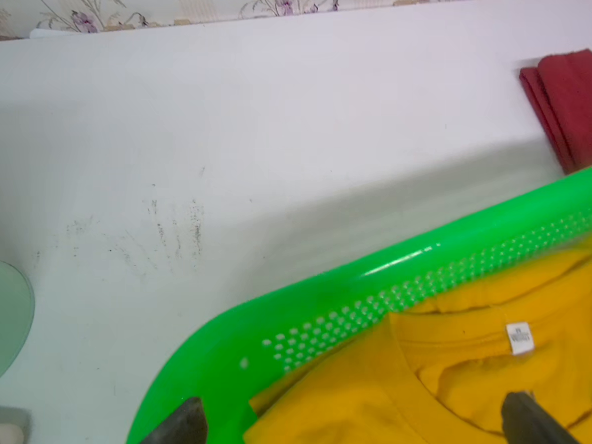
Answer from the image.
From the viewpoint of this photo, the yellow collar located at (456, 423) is 18.5 centimetres away.
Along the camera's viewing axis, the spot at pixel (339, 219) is 29.1 centimetres out.
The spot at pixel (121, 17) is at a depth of 44.5 centimetres.
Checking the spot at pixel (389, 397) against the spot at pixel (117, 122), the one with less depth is the spot at pixel (389, 397).
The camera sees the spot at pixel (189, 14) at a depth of 44.0 centimetres.
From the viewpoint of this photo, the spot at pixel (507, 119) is 31.0 centimetres away.
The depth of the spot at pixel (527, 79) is 31.4 centimetres.
